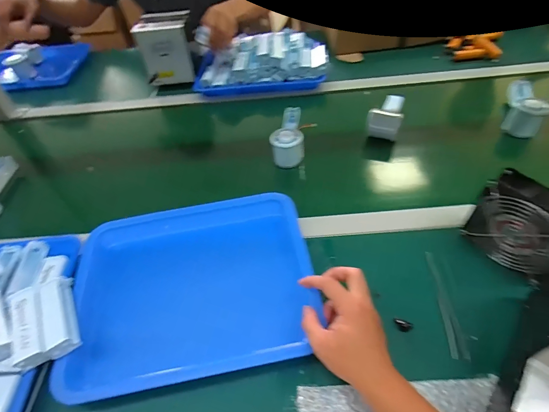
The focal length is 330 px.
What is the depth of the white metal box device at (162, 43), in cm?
88.9
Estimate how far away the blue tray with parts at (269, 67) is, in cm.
88.6
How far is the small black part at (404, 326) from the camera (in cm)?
42.7
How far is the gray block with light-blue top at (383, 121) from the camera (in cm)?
69.7
